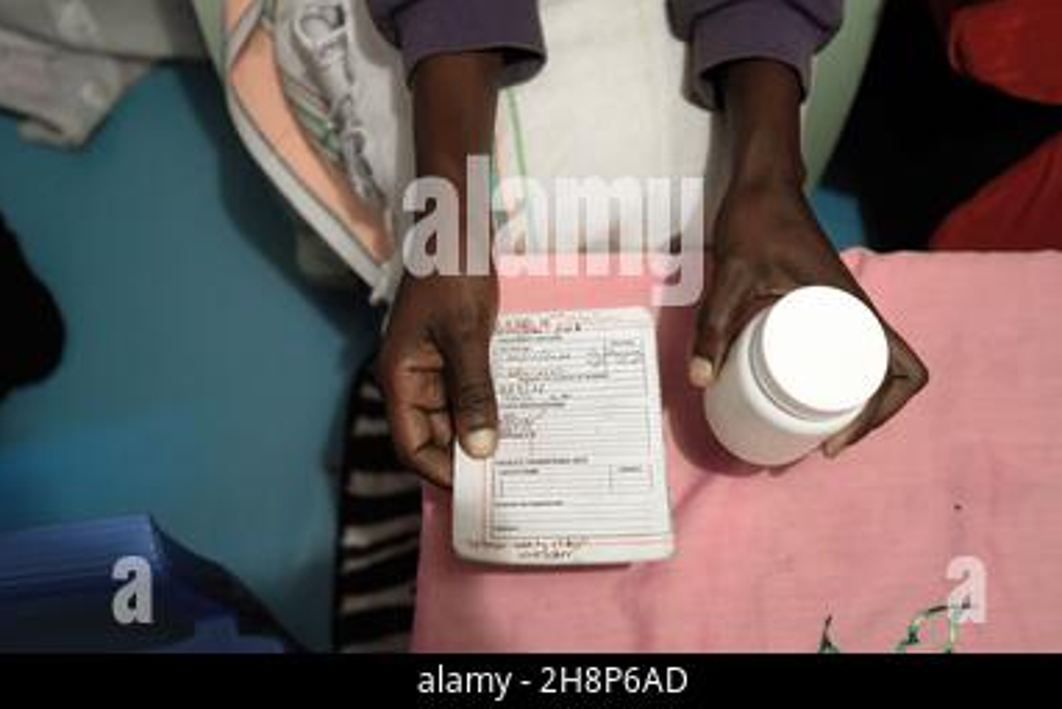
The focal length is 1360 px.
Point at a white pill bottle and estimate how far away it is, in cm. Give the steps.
Position in the image: (796, 376)
Edges: (724, 446), (866, 307)
Size in pixels = √((866 - 724)² + (446 - 307)²) = 199 px
True size ≈ 10.2 cm
Depth = focal length · true size / size in pixels = 1360 · 10.2 / 199 = 69.7 cm
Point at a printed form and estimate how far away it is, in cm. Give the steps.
Position in the image: (571, 446)
Edges: (546, 563), (599, 310)
Size in pixels = √((599 - 546)² + (563 - 310)²) = 258 px
True size ≈ 14.9 cm
Depth = focal length · true size / size in pixels = 1360 · 14.9 / 258 = 78.5 cm
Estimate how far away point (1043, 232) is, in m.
1.038
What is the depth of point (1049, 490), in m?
0.802
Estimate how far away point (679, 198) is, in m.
0.934
